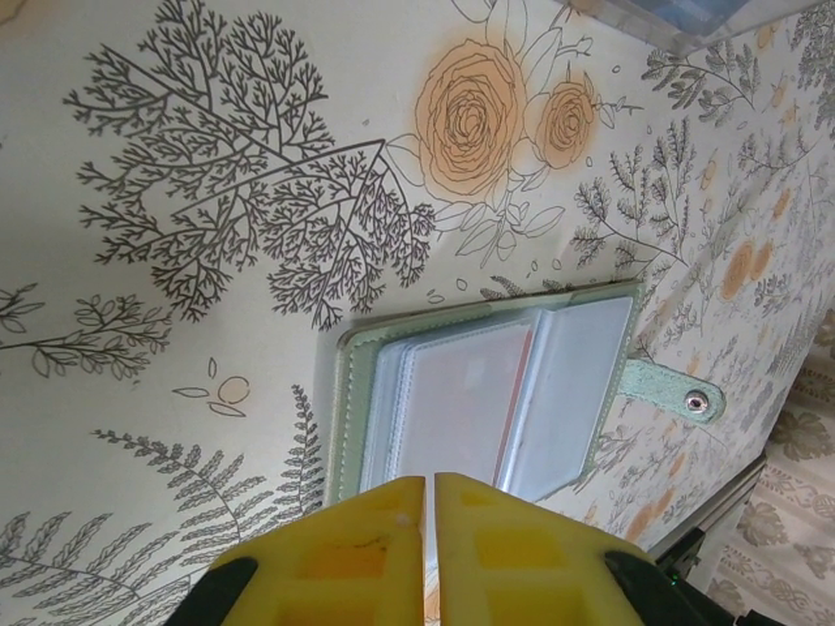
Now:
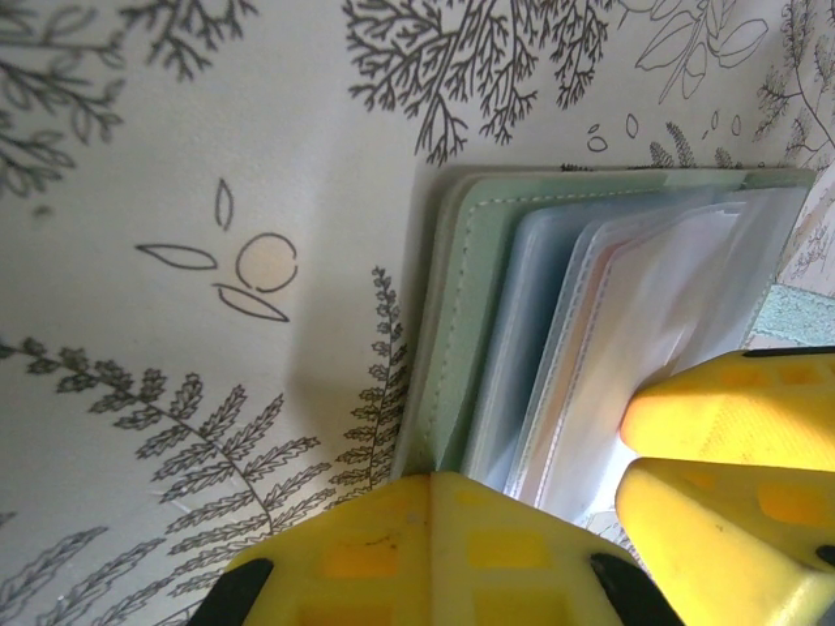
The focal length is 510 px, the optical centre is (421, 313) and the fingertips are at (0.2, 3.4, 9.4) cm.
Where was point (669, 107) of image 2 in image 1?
[491, 268]
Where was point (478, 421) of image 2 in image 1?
[368, 465]
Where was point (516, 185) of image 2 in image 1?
[378, 332]
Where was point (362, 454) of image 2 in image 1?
[293, 486]
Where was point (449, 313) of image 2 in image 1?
[345, 403]
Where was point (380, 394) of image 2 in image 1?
[302, 451]
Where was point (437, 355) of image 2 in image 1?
[341, 426]
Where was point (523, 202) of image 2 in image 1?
[384, 339]
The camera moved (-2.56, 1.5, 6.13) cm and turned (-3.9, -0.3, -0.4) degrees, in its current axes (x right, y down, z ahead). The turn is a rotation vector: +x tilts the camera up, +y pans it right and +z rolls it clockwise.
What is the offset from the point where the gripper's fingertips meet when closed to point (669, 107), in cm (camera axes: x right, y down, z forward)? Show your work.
In image 1: (491, 268)
Lens distortion: small
With the camera's turn undone = (491, 268) rotated by (3.9, 0.3, 0.4) degrees = (495, 233)
Parallax in x = 495 - 669 = -174 px
Pixels from centre = 495 - 421 = 74 px
Depth = (focal length · move right - pixels from centre · move ahead) / parallax = (510 · (-2.56) - 74 · 6.13) / (-174) = (-1305.6 - 453.62) / (-174) = -1759.22 / (-174) = 10.1 cm
Right of the camera = (x - centre x) · depth / focal length = (669 - 421) · 10.1 / 510 = 4.9 cm
Down from the camera = (y - centre y) · depth / focal length = (107 - 313) · 10.1 / 510 = -4.1 cm
From the fingertips = (right, down, depth) - fingertips = (4.9, -4.1, 10.1) - (0.2, 3.4, 9.4) = (4.7, -7.5, 0.7) cm
Between the fingers? no
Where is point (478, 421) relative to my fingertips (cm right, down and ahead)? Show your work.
In image 1: (368, 465)
Lens distortion: small
With the camera's turn undone = (368, 465) rotated by (3.9, 0.3, 0.4) degrees = (371, 427)
Parallax in x = 371 - 478 = -107 px
Pixels from centre = 371 - 421 = -50 px
Depth = (focal length · move right - pixels from centre · move ahead) / parallax = (510 · (-2.56) - (-50) · 6.13) / (-107) = (-1305.6 - (-306.5)) / (-107) = -999.1 / (-107) = 9.3 cm
Right of the camera = (x - centre x) · depth / focal length = (478 - 421) · 9.3 / 510 = 1.0 cm
Down from the camera = (y - centre y) · depth / focal length = (421 - 313) · 9.3 / 510 = 2.0 cm
From the fingertips = (right, down, depth) - fingertips = (1.0, 2.0, 9.3) - (0.2, 3.4, 9.4) = (0.8, -1.4, -0.1) cm
Between the fingers? maybe
